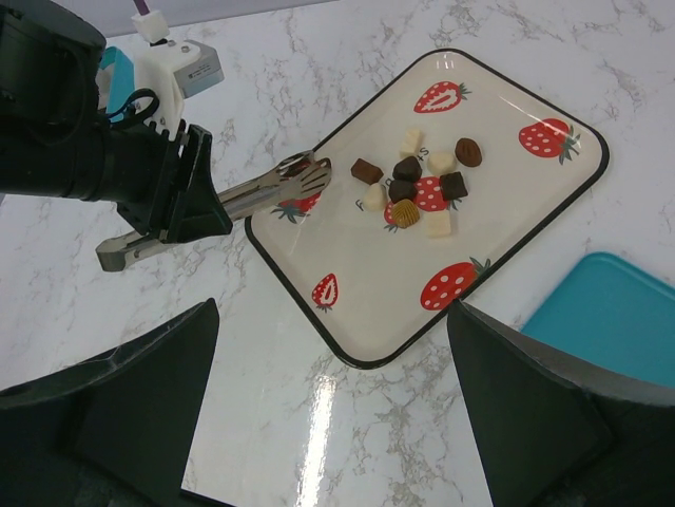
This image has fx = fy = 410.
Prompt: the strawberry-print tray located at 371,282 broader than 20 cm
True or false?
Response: true

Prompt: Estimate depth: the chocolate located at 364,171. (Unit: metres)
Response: about 0.491 m

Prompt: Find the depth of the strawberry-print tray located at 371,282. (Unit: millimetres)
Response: about 450 mm

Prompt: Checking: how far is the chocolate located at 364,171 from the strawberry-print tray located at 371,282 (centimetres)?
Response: about 13.6 cm

